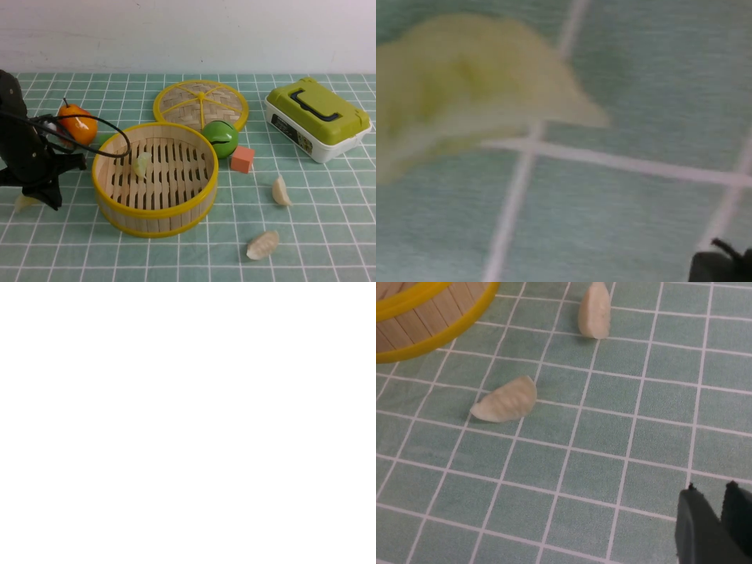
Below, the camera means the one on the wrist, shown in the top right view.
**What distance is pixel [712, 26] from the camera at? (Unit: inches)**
~5.5 inches

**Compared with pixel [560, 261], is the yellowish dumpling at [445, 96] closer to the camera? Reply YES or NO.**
YES

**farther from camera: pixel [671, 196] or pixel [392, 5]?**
pixel [671, 196]

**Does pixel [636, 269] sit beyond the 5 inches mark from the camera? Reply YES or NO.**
YES

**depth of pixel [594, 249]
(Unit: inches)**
~6.1 inches

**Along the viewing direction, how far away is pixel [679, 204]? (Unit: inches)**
~6.1 inches

